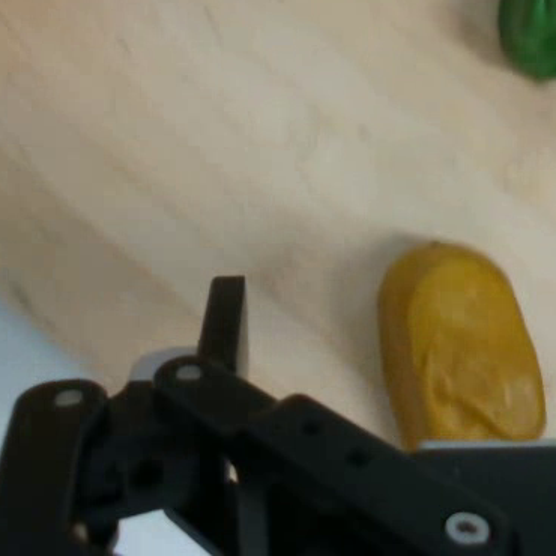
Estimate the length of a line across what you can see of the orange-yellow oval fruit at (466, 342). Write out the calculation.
Actual size ≈ 5.4 cm
Edge pixels: (381, 352), (528, 336)
Apparent size = sqrt((528 - 381)^2 + (352 - 336)^2) = 148 px
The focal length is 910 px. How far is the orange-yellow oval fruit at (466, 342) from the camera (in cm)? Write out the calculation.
Distance from the camera = focal length * actual size / apparent size = 910 * 5.4 / 148 = 33.2 cm
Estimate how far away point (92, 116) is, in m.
0.366
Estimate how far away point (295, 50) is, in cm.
37.6
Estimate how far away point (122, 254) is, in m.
0.356
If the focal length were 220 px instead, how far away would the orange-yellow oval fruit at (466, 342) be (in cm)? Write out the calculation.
Distance from the camera = focal length * actual size / apparent size = 220 * 5.4 / 148 = 8.0 cm
